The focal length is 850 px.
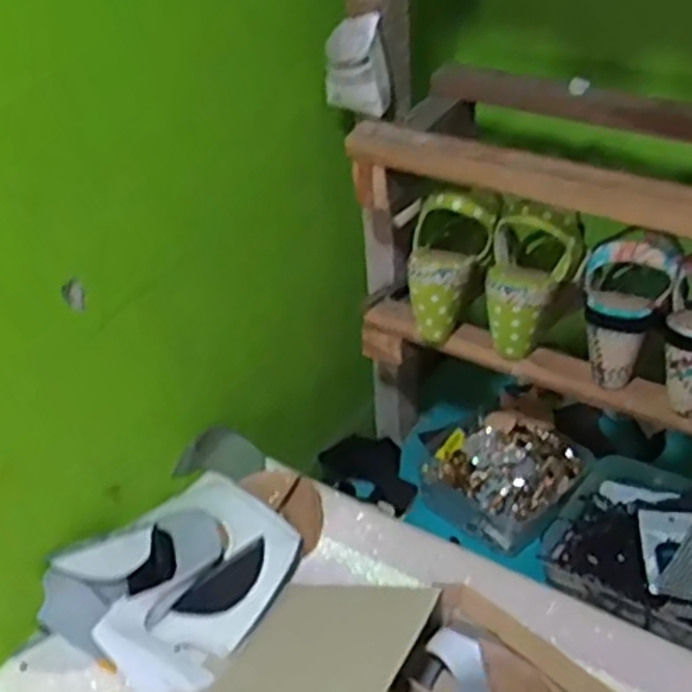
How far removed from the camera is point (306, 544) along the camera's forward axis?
0.809m

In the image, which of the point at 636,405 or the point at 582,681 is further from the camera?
the point at 636,405

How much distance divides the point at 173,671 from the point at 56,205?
38.7 centimetres

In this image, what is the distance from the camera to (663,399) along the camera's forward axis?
76.3cm

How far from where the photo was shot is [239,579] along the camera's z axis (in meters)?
0.749

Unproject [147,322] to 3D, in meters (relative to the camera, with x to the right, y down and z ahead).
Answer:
(-0.176, -0.018, 0.768)

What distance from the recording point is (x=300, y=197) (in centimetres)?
92.6

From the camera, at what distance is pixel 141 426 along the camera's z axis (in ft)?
2.579

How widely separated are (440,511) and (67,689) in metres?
0.439

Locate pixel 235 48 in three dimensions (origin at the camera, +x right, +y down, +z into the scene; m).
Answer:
(-0.100, -0.268, 0.811)

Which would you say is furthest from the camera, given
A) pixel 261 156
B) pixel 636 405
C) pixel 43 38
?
pixel 261 156

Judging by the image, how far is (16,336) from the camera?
64.1 cm

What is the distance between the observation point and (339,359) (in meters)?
1.062

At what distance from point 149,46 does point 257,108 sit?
0.483 ft

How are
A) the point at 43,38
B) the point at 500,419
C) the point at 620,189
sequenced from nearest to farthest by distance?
the point at 43,38 < the point at 620,189 < the point at 500,419

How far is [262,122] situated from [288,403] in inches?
13.52

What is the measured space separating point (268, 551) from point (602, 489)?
0.420 m

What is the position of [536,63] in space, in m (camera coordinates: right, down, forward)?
(0.230, -0.335, 1.054)

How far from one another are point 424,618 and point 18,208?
0.422 m

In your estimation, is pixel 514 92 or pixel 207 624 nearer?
pixel 207 624

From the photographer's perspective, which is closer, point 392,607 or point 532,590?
point 392,607

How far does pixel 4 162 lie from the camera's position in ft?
2.026

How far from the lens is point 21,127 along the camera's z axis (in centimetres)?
62.6
